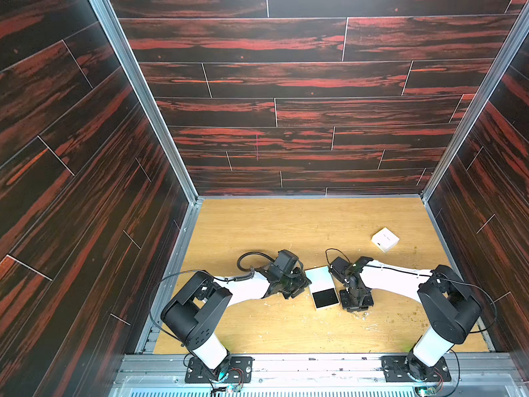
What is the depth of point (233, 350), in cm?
80.0
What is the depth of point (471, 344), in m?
0.807
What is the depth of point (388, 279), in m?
0.570
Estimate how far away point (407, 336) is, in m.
0.825
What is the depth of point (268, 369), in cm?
76.6
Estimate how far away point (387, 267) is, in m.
0.607
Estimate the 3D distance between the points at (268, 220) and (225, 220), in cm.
20.1
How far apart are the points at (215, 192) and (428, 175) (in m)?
1.048
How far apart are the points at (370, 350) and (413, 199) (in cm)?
76.9
